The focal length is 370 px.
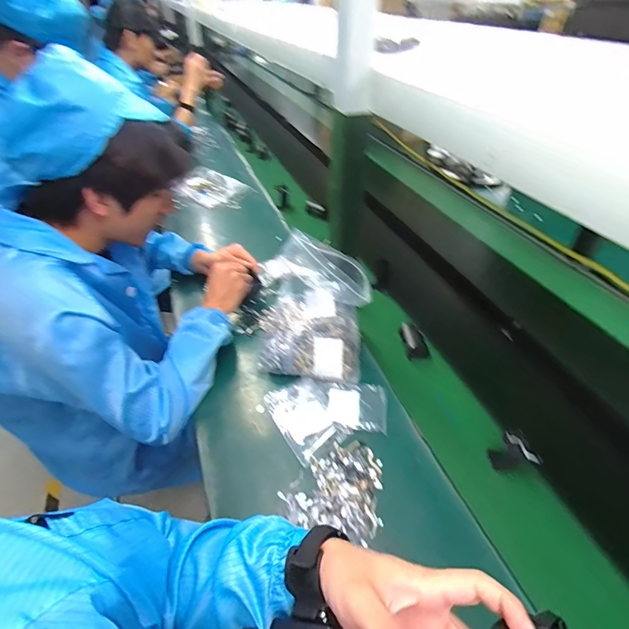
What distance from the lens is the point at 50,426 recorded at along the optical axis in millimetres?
729

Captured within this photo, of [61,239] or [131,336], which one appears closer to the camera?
[61,239]

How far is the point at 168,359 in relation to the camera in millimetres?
652

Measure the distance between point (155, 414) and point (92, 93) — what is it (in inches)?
19.03

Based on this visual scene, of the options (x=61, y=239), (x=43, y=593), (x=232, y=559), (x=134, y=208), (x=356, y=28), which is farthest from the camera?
(x=134, y=208)

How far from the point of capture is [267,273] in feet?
2.971

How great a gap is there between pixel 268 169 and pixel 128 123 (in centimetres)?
101.1

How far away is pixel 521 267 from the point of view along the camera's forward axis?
1.091m

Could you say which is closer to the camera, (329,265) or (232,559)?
(232,559)

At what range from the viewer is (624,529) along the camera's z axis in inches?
22.81

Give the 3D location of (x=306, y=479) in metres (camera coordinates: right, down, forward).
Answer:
(-0.012, 0.241, 0.545)

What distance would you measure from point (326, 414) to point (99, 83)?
0.602 meters

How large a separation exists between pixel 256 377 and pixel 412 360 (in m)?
0.299

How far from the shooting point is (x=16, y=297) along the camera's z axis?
0.532 m

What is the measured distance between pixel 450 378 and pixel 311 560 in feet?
1.544

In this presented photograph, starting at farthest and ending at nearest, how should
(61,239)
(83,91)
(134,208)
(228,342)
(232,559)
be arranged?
(228,342), (134,208), (61,239), (83,91), (232,559)

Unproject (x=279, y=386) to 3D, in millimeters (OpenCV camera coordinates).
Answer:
(-63, 130, 668)

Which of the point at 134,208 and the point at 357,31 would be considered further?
the point at 134,208

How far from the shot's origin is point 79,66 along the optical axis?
0.483 meters

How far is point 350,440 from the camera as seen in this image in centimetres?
58.2

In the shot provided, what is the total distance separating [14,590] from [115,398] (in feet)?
1.180

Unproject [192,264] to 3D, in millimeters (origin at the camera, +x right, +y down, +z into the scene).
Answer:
(-290, -119, 881)

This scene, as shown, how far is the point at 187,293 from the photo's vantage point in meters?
0.906
